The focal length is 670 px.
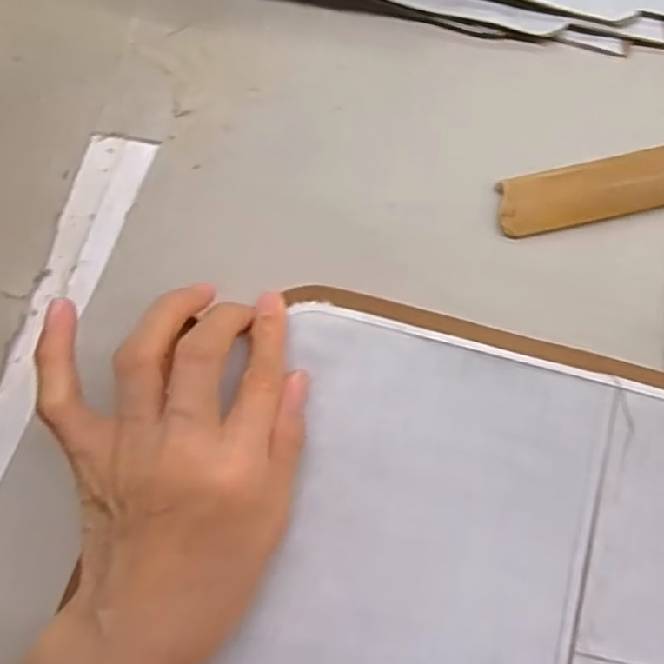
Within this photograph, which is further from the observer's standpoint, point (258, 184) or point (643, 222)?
point (258, 184)

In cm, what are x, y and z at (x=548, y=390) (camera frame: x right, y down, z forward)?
(10.2, 2.7, 30.9)

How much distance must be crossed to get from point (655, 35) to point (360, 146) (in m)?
0.170

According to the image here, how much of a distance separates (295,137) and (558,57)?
145 mm

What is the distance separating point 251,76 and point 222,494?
7.94 inches

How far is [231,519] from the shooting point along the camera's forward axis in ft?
0.931

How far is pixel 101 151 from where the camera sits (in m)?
0.359

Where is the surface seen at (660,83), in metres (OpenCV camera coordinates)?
(0.173, -0.131, 0.311)

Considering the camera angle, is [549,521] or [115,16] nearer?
[549,521]

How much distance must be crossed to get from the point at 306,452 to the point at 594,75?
234 mm

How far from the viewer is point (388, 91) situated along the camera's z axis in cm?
33.4

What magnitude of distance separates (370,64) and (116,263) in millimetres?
158

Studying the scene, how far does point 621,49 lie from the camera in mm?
315

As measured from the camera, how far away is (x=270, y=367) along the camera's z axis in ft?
1.038

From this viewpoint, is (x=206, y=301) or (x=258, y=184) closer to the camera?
(x=206, y=301)

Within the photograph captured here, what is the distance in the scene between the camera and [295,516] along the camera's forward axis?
0.324m

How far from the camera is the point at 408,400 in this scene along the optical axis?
322 millimetres

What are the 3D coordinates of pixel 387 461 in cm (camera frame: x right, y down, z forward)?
(2.8, 5.5, 32.1)

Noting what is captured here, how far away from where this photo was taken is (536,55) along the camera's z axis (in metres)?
0.320

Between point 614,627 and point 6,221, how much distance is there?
33.5 centimetres

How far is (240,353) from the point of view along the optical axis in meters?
0.328
